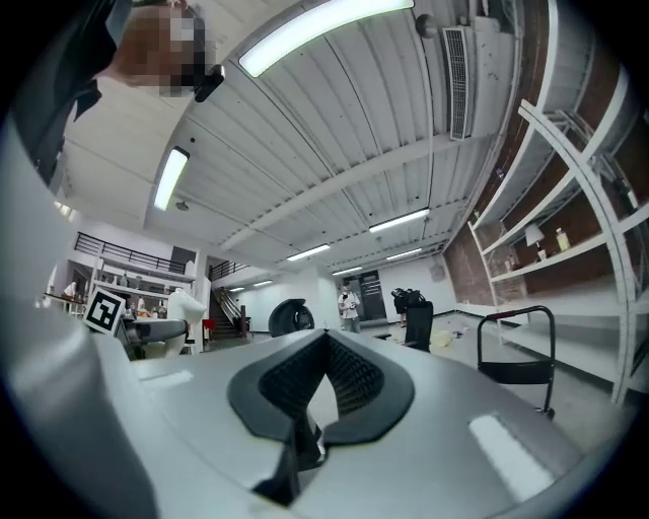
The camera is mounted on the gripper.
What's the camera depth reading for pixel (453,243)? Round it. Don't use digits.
Four hundred fourteen centimetres
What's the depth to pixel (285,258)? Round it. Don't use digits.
Four hundred seventy-four centimetres
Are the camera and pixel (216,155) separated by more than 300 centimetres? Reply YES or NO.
NO
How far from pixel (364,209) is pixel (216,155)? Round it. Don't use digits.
Two hundred fifty-four centimetres
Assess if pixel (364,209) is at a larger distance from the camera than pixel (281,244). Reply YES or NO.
NO
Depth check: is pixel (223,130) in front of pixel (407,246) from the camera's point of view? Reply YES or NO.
YES
